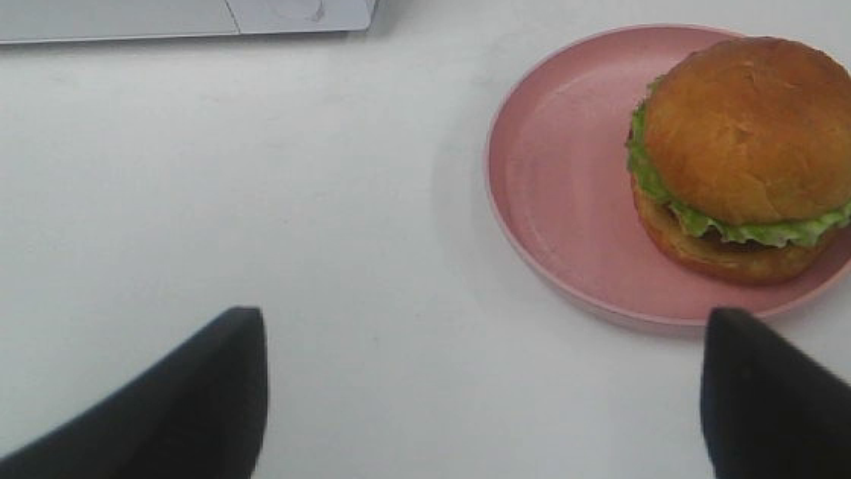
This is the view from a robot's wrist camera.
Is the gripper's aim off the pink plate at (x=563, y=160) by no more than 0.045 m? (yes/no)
No

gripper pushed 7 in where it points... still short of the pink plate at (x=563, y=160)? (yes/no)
Yes

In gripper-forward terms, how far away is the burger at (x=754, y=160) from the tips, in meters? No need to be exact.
0.21 m

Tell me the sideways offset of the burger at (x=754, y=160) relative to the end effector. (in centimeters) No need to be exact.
Right: 12 cm

